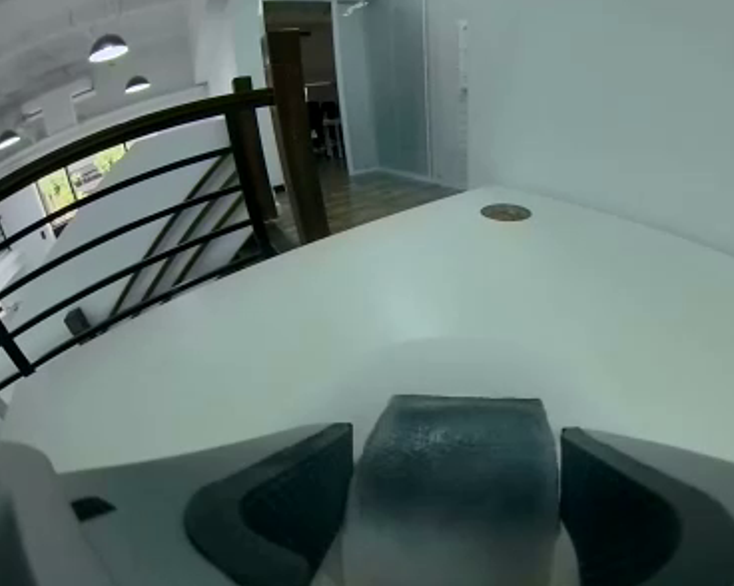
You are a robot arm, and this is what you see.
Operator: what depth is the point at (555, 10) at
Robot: 24.6 cm
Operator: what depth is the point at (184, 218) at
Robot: 245.7 cm
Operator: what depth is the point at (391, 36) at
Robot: 315.9 cm
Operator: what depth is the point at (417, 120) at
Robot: 349.9 cm
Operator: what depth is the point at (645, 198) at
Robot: 25.9 cm
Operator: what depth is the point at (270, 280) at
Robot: 33.3 cm
